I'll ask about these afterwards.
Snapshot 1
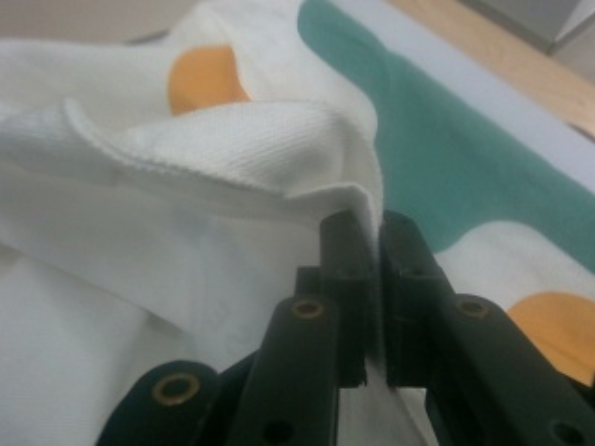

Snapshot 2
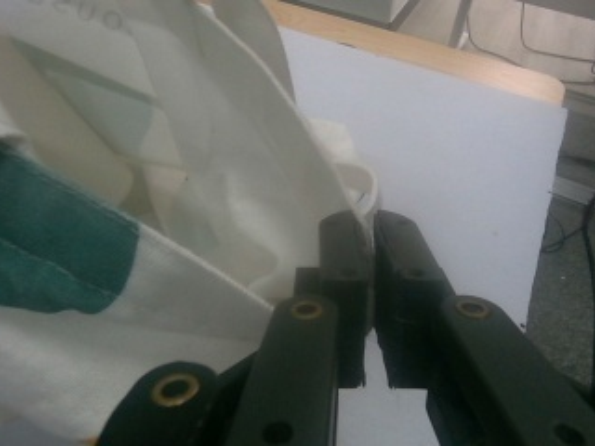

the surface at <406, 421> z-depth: 0.21 m
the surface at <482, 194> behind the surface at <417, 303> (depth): 0.22 m
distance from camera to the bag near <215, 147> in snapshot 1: 0.10 m
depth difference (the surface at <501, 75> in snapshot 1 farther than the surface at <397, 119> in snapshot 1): 0.12 m
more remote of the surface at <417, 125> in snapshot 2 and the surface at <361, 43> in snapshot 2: the surface at <361, 43> in snapshot 2
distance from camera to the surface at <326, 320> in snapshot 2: 0.07 m
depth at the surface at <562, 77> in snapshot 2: 1.56 m
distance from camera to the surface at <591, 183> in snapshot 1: 0.23 m
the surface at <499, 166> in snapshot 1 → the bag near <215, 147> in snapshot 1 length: 0.13 m
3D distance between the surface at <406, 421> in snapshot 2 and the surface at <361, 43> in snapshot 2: 0.42 m
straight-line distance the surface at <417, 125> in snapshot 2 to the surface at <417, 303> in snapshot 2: 0.31 m
